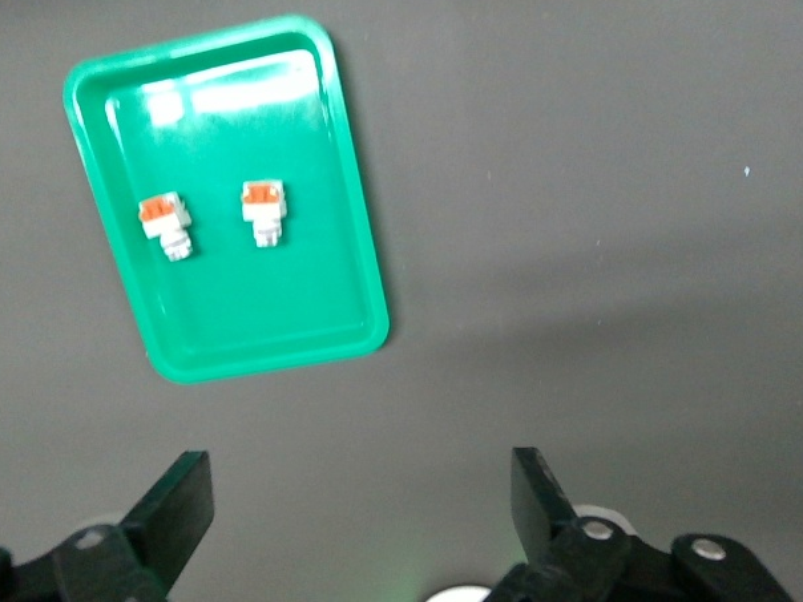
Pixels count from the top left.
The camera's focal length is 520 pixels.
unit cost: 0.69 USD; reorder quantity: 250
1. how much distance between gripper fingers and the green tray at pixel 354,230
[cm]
36.5 cm
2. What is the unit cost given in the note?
The unit cost is 0.69 USD.
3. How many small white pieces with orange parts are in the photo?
There are two of them.
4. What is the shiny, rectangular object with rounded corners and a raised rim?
A green plastic tray
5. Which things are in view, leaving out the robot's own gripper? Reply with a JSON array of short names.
["green tray", "white and orange connector", "white and orange connector", "grey surface"]
